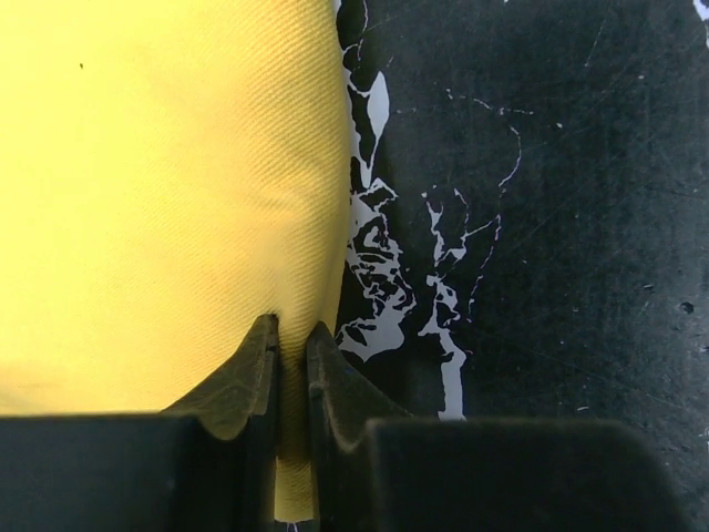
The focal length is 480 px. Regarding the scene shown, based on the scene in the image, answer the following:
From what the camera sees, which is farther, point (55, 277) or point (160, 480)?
point (55, 277)

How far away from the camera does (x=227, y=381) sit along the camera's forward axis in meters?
0.091

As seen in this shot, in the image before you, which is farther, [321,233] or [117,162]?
[117,162]

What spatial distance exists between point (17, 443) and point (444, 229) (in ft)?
0.374

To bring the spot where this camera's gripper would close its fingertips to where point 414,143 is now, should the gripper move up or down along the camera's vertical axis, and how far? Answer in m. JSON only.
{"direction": "up", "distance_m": 0.051}

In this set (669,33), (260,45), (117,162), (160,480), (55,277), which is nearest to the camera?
(160,480)

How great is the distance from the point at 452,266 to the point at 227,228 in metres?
0.066

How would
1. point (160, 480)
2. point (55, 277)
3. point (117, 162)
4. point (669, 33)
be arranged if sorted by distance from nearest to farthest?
point (160, 480) < point (669, 33) < point (117, 162) < point (55, 277)

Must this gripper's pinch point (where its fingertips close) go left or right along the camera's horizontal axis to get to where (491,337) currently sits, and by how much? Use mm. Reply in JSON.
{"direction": "right", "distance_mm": 56}

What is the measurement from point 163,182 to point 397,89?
3.06 inches

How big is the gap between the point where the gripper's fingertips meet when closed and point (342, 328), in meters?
0.017

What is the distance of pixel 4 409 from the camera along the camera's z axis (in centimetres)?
22.4

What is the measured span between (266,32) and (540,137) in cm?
7.3

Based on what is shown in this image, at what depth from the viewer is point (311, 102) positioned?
5.02 inches

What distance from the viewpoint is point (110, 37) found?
14.2 cm

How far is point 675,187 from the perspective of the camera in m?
0.107

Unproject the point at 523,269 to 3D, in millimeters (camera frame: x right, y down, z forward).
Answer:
(42, 1, 125)

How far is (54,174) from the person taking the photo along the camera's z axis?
0.168m

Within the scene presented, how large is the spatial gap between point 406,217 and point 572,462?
0.347 ft

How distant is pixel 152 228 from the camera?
15.5 centimetres

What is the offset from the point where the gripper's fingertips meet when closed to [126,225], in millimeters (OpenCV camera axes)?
(-60, -33, 12)

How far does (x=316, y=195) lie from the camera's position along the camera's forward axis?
130mm

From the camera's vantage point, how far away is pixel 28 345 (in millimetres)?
201

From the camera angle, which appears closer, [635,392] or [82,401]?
[635,392]

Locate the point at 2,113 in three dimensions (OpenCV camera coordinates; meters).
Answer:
(-0.136, -0.059, 0.171)

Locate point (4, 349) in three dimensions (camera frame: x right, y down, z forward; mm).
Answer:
(-166, 40, 209)

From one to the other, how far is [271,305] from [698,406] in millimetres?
107
